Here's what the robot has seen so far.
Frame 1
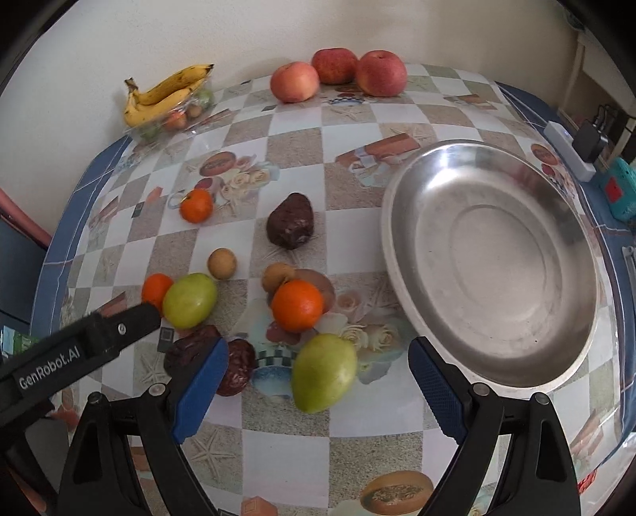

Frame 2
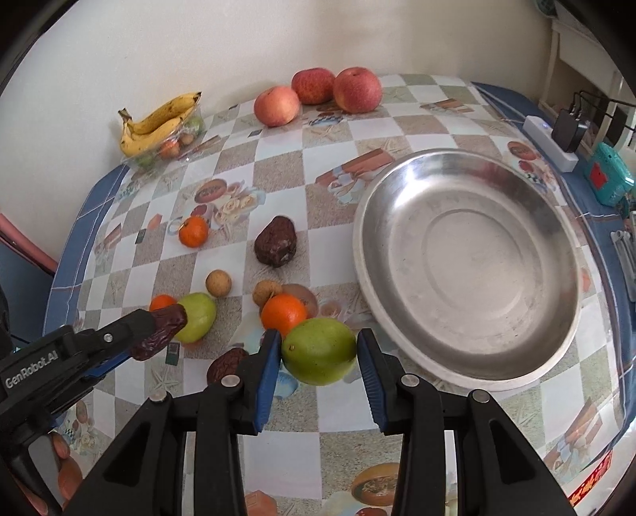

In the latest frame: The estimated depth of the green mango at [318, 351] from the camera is 11 centimetres.
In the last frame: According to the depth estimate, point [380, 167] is 25 centimetres from the camera.
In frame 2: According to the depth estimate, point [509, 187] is 19 centimetres from the camera.
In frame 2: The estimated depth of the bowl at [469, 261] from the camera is 19 centimetres.
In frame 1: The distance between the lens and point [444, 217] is 19 centimetres.
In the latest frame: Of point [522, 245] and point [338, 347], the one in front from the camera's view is point [338, 347].
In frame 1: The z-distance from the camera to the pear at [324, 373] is 13 centimetres.
